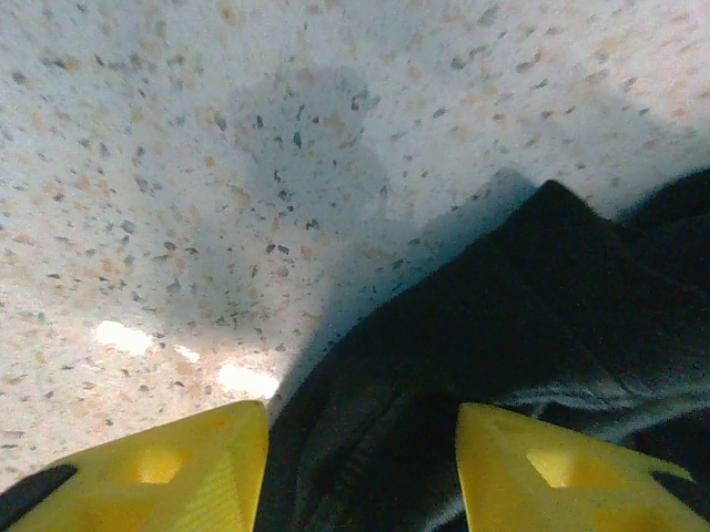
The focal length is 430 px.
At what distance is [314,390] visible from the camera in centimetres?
11.0

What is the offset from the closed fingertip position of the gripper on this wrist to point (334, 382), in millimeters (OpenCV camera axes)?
(-6, -5, 13)

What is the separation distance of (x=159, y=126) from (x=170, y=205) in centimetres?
1.7

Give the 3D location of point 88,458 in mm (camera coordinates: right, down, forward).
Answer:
(-41, 30, 66)

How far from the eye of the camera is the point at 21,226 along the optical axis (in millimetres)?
96

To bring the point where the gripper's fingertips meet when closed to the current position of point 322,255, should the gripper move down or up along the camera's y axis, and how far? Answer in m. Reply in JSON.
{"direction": "up", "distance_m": 0.037}

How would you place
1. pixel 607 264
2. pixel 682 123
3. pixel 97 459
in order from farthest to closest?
1. pixel 682 123
2. pixel 607 264
3. pixel 97 459

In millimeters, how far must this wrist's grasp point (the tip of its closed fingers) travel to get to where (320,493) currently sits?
22

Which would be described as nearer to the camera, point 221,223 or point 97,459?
point 97,459

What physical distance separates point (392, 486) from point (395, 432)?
0.039 feet

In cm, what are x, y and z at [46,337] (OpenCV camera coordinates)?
(-7.5, 1.8, 10.4)

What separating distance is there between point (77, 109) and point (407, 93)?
7.2cm

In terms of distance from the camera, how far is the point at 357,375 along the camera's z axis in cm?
10.0

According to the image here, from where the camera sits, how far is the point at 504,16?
9.5 cm

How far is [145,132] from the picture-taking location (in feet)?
0.307

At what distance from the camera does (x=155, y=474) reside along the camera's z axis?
0.073m

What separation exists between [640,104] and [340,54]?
75mm

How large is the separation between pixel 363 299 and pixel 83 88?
0.078 m

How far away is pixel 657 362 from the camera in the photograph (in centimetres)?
7.7

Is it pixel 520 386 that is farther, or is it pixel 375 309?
pixel 375 309

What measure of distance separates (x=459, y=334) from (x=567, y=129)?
0.057m

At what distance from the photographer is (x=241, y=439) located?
0.076 metres

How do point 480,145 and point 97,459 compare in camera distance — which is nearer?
point 97,459

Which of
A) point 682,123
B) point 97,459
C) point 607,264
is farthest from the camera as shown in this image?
point 682,123

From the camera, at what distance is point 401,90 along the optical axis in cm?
9.7

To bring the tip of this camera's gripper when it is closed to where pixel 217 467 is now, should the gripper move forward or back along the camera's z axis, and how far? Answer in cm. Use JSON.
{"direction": "back", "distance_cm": 2.8}

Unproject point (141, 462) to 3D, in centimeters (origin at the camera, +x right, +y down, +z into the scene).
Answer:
(-3.5, 3.2, 7.0)
